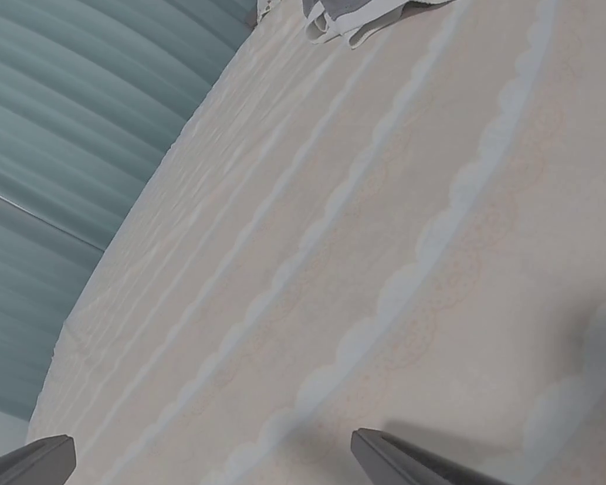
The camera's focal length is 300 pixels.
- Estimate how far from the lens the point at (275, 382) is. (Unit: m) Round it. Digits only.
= 0.15
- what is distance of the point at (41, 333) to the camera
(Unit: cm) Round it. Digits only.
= 129
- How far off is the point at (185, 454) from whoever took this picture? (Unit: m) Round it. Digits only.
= 0.15
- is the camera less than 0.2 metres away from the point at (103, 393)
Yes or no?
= No
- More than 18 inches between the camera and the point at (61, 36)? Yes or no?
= Yes
